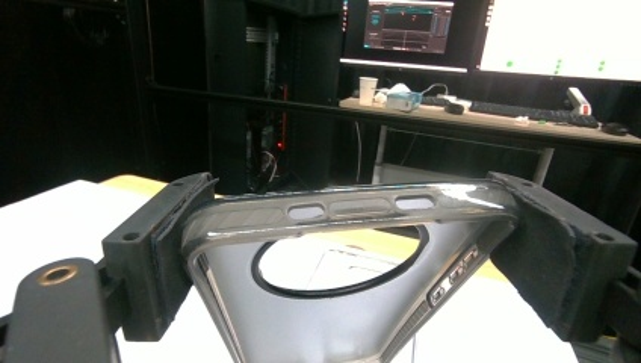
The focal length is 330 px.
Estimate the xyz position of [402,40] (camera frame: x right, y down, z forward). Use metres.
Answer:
(0.387, -0.655, 1.520)

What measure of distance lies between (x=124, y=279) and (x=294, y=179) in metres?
2.191

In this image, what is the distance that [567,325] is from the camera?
2.86 inches

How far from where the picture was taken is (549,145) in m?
0.995

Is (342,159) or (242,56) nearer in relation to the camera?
(242,56)

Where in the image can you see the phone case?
[333, 318]

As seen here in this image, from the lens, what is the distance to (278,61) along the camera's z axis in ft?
7.026

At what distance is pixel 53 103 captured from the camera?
1226mm

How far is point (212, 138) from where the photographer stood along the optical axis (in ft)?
5.316

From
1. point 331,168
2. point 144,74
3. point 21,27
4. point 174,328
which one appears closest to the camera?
point 174,328

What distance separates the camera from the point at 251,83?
2.036 m

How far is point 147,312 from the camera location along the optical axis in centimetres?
7.0

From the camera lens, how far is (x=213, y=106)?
157.6 centimetres

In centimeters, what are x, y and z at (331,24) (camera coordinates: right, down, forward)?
(7.3, -92.3, 193.7)

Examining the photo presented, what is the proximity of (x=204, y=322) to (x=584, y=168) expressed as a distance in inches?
84.78

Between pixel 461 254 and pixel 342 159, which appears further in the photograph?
pixel 342 159

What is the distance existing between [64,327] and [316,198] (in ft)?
0.164

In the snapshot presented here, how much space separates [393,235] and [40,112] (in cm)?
136.0
